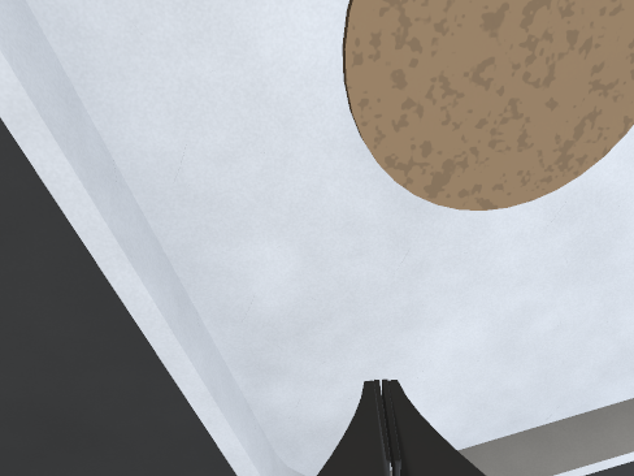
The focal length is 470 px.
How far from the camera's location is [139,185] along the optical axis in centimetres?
12.8

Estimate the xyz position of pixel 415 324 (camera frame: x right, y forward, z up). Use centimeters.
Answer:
(3.5, 16.5, -3.1)

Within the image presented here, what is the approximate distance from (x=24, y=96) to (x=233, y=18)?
0.156 ft

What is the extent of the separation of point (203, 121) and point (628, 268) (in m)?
0.153

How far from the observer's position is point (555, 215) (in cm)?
15.0

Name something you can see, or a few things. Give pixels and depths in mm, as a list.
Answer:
- tray [335,255]: 147 mm
- coaster [507,63]: 120 mm

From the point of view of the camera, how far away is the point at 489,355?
17.8cm

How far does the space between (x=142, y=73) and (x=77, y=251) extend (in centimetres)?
5.7

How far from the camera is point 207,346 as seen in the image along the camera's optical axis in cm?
14.9

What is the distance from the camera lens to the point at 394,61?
116 millimetres

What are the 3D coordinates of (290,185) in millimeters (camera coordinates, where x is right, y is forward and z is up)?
(-7, 133, 15)

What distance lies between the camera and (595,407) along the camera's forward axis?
20.4cm

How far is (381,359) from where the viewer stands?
17.2cm

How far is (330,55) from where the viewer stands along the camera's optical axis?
11.8 centimetres
